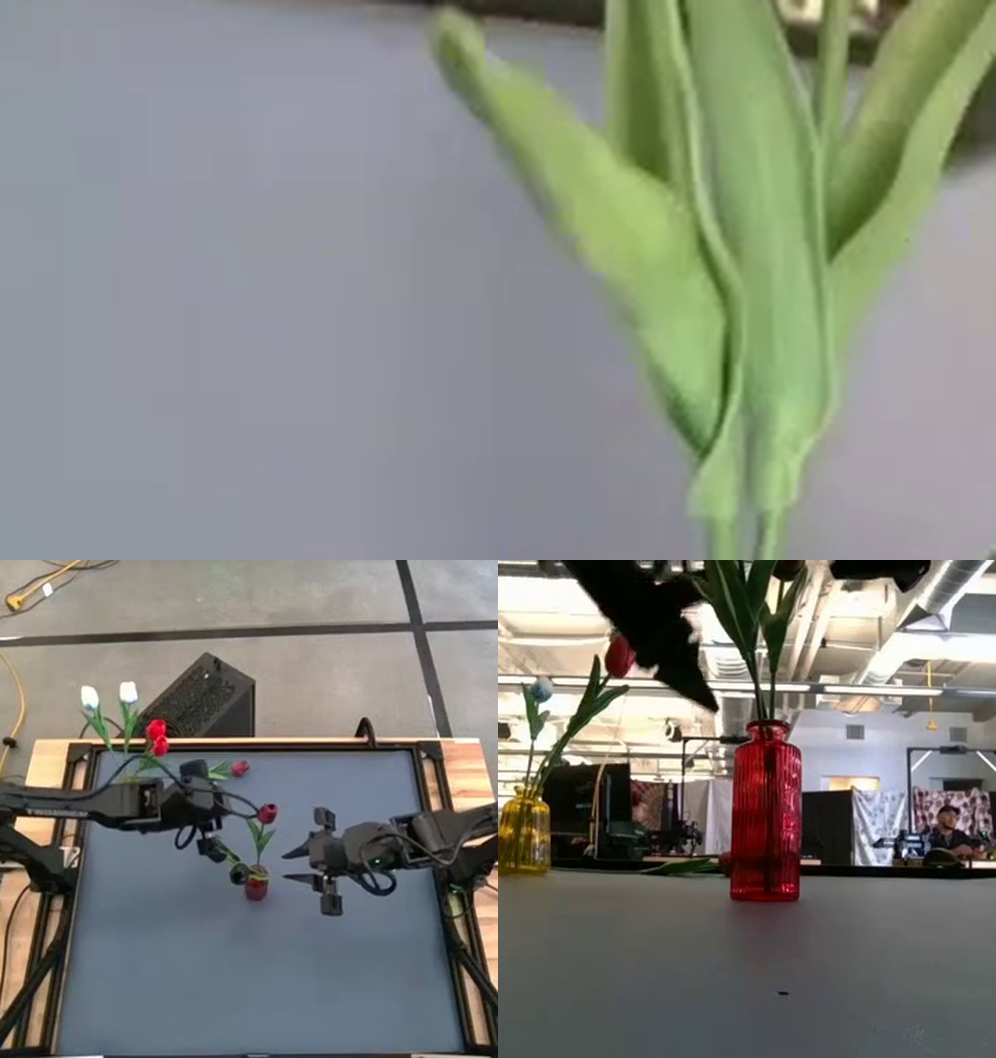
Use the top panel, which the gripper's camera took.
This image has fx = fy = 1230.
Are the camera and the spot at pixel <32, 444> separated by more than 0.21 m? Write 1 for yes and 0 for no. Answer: 1
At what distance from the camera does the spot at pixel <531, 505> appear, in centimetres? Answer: 41.1 cm
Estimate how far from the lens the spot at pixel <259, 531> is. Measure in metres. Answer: 0.399 m
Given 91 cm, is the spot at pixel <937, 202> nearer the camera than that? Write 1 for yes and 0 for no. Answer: 1
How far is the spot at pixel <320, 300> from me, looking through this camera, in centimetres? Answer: 47.2 cm
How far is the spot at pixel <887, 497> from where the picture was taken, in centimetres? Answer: 42.0 cm
